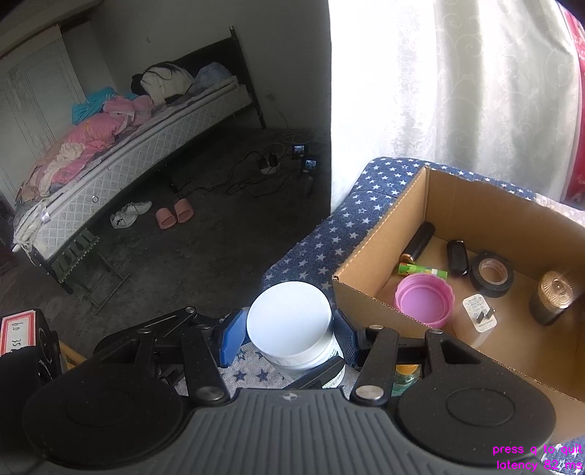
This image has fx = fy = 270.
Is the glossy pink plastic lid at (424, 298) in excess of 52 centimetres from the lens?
No
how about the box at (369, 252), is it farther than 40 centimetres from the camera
No
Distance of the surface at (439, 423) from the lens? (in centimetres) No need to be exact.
4 centimetres
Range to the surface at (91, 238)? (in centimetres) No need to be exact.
107 centimetres
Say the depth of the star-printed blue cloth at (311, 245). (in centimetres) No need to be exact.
43 centimetres
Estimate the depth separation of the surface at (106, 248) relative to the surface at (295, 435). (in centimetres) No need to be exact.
149 centimetres
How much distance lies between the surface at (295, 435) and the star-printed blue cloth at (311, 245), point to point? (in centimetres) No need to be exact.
39 centimetres
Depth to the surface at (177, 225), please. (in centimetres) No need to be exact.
147 centimetres
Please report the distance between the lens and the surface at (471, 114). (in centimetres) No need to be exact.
70 centimetres
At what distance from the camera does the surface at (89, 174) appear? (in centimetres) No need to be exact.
126 centimetres
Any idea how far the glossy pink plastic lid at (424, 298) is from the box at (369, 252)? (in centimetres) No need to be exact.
11 centimetres
